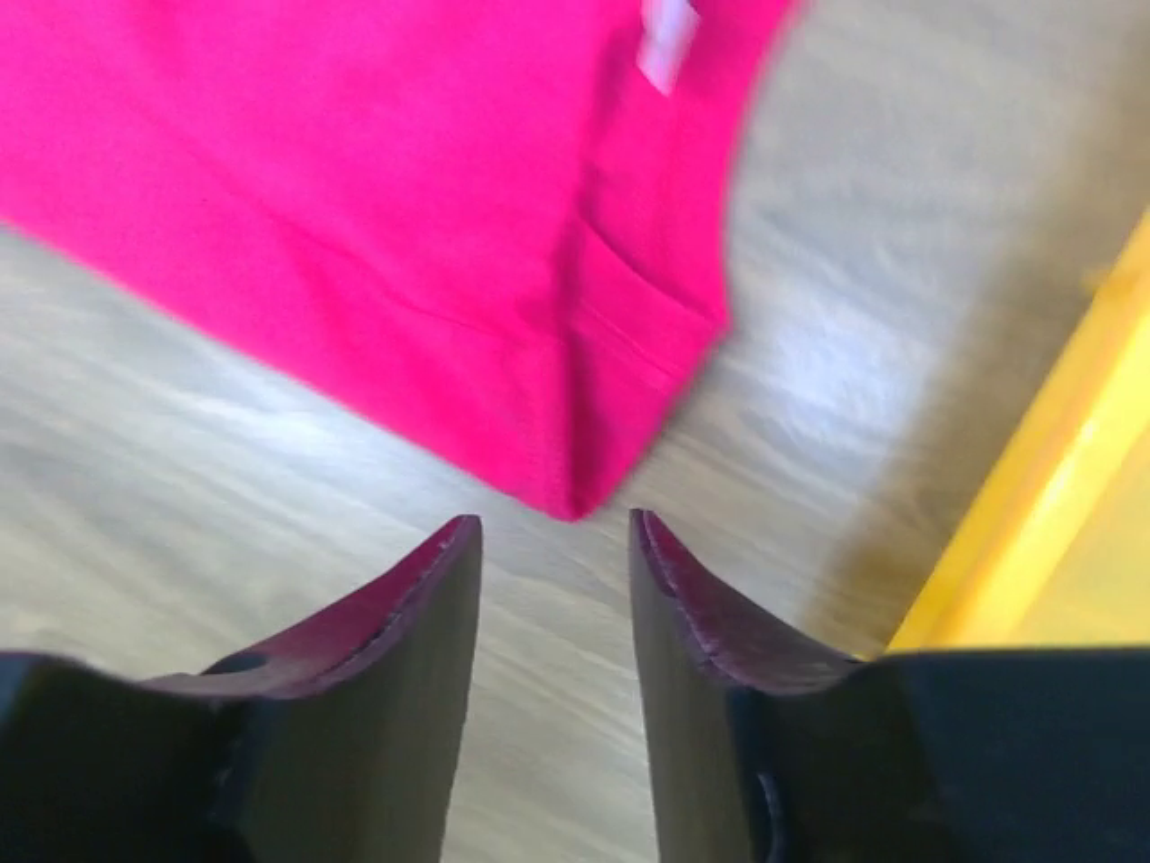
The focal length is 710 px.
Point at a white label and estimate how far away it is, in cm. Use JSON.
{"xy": [667, 40], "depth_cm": 20.3}
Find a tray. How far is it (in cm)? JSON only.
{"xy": [1025, 520], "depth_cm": 15.3}
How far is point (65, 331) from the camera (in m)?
0.266
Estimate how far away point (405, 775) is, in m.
0.083
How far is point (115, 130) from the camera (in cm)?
23.8
